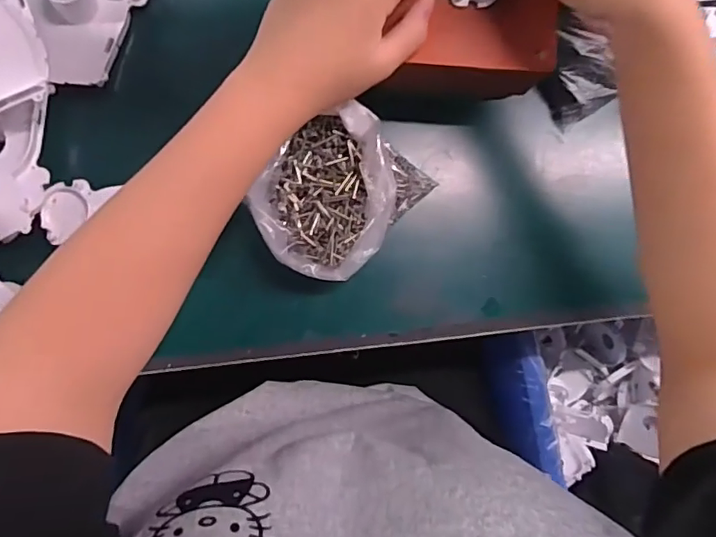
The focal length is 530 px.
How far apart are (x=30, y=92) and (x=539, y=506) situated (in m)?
0.360

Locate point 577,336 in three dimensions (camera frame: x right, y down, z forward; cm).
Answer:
(31.4, 9.7, 76.4)

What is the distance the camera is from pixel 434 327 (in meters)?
0.385

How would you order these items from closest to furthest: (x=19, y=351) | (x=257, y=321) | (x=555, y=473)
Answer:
(x=19, y=351) → (x=257, y=321) → (x=555, y=473)

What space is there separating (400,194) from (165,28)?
8.24 inches

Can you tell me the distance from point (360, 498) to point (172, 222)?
18.6 centimetres

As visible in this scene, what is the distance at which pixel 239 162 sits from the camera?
0.939ft

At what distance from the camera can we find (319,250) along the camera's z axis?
0.353m

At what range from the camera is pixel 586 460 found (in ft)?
2.111

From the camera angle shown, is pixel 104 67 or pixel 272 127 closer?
pixel 272 127

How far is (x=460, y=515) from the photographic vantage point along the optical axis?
10.42 inches

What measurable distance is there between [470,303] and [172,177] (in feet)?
0.739

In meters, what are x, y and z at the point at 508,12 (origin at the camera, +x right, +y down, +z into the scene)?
(0.092, -0.157, 0.327)

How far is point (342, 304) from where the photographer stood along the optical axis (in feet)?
1.264

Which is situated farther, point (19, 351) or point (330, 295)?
point (330, 295)

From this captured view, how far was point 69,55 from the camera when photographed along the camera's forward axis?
347 mm

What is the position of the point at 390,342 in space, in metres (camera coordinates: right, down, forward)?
(0.024, 0.054, 0.385)

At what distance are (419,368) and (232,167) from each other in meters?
0.535

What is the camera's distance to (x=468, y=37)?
33.2cm

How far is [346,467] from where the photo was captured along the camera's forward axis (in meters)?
0.323

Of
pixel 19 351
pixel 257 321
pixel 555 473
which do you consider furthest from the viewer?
pixel 555 473

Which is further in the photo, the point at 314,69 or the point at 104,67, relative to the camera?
the point at 104,67

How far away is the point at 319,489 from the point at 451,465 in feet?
0.253
